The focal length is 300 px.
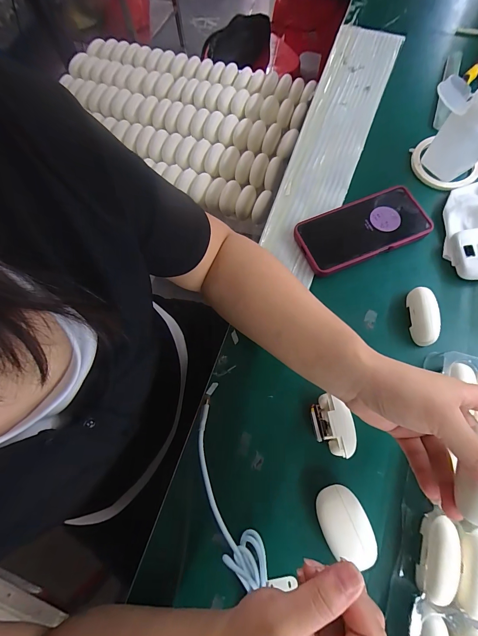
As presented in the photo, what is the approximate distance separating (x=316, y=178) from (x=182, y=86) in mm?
433

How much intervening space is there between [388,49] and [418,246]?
0.37m

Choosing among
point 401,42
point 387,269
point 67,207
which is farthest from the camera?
point 401,42

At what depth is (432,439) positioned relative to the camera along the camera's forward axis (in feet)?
0.84

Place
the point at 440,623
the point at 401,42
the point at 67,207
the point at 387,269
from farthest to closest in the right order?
the point at 401,42, the point at 387,269, the point at 440,623, the point at 67,207

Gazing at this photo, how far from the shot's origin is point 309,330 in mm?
264

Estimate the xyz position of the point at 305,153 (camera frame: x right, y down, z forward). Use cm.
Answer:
(9.7, -24.2, 44.6)

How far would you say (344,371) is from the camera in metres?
0.25

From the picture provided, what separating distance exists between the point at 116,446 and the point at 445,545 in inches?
12.28

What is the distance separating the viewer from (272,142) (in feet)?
1.93

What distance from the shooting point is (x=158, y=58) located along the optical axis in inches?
26.48

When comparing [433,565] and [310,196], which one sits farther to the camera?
[310,196]

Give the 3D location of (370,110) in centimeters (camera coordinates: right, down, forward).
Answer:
(20.3, -32.1, 46.7)

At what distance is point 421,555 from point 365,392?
18.1 cm

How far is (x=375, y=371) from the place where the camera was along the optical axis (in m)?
0.23

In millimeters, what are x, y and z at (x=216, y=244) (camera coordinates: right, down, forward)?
(-23, -78, 322)

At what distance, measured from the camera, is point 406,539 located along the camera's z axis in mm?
294

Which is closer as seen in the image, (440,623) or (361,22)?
(440,623)

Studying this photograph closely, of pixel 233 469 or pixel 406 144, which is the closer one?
pixel 233 469

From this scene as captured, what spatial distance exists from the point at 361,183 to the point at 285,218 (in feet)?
0.39

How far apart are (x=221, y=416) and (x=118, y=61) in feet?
2.61

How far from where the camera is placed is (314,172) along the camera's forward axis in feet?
1.43

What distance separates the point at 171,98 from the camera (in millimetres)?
650
